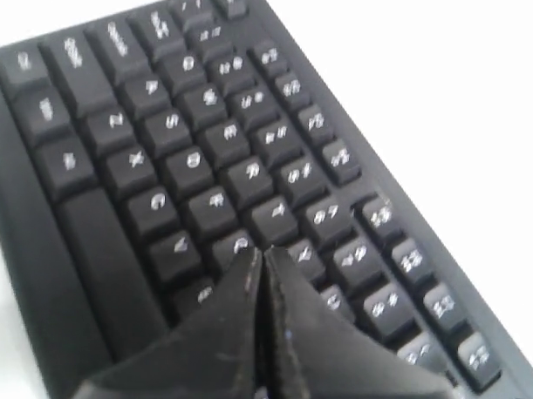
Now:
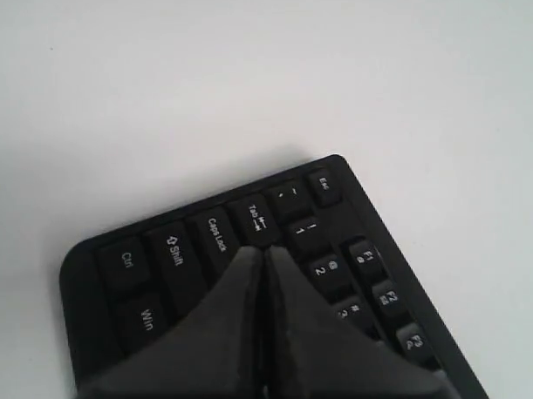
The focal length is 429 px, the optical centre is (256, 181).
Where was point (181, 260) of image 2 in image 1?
[79, 62]
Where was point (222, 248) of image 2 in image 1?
[123, 51]
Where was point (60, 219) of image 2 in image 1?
out of view
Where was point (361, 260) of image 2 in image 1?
[267, 57]
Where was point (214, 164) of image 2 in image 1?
[122, 0]
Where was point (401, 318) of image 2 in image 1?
[306, 101]
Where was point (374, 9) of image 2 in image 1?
out of view
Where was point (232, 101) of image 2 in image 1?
out of view
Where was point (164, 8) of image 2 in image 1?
out of view
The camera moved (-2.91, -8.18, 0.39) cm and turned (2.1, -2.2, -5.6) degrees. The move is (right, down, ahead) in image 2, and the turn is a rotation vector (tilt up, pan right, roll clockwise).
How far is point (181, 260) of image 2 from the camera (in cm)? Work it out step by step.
In image 1: (79, 62)
Lens distortion: small
Corrected for the turn = (79, 62) rotated by (-2.1, 2.2, 5.6) degrees = (111, 65)
Disparity in y = 65 − 260 = -195 px
Pixels from centre = 65 − 181 = -116 px
Depth = (focal length × move down − pixels from centre × move ahead) / disparity = (429 × (-8.18) − (-116) × 0.39) / (-195) = (-3509.22 − (-45.24)) / (-195) = -3463.98 / (-195) = 17.8 cm
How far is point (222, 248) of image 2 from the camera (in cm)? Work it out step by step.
In image 1: (123, 51)
Lens distortion: small
Corrected for the turn = (123, 51) rotated by (-2.1, 2.2, 5.6) degrees = (154, 58)
Disparity in y = 58 − 248 = -190 px
Pixels from centre = 58 − 181 = -123 px
Depth = (focal length × move down − pixels from centre × move ahead) / disparity = (429 × (-8.18) − (-123) × 0.39) / (-190) = (-3509.22 − (-47.97)) / (-190) = -3461.25 / (-190) = 18.2 cm
